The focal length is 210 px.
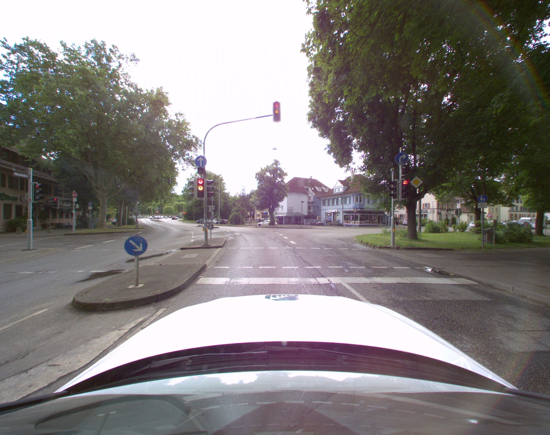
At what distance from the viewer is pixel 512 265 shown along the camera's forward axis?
22.3 ft

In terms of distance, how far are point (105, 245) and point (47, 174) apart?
2804cm

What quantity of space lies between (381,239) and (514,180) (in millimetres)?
11345

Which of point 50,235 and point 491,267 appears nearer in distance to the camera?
point 491,267

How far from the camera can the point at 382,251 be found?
31.8 feet

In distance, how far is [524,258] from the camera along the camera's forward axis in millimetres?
8369

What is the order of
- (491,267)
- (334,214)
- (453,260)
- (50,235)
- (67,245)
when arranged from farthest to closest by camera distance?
(334,214) > (50,235) > (67,245) > (453,260) > (491,267)

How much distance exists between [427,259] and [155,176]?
95.6 feet

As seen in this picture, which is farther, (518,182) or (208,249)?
(518,182)

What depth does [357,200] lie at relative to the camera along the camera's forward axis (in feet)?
163

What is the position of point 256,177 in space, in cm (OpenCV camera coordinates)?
(-388, -670, 3606)

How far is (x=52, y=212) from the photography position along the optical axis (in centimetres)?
2884

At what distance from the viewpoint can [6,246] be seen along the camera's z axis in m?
12.9

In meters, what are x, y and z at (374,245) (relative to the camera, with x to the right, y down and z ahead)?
(5.08, 1.54, 10.93)

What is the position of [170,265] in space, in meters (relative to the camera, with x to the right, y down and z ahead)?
(-3.18, 1.43, 6.05)

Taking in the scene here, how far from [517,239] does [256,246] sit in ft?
59.9

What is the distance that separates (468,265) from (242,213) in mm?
36667

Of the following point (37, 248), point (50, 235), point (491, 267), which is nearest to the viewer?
point (491, 267)

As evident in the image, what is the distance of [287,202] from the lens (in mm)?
56611

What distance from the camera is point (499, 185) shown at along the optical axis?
25.2m

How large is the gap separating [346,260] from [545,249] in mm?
12666

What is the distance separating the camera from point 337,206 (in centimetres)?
4895
